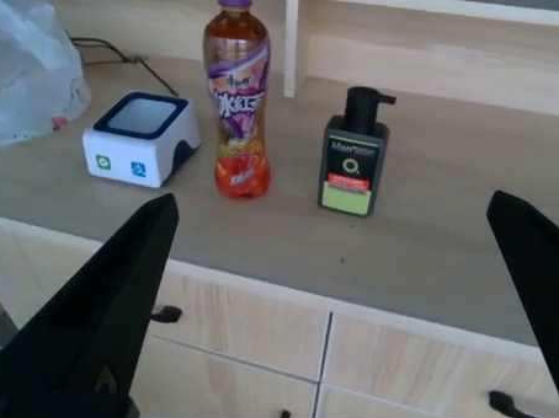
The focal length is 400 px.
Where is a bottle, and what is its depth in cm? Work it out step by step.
Location: (239, 111)
Opposite edges: (212, 99), (265, 99)
Size in the image = 265 − 212 = 53 px
Actual size ≈ 5.0 cm
Distance from the camera = focal length × actual size / size in the image = 400 × 5.0 / 53 = 37.7 cm
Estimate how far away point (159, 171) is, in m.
0.445
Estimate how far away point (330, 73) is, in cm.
73.8
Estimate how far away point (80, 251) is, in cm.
41.1
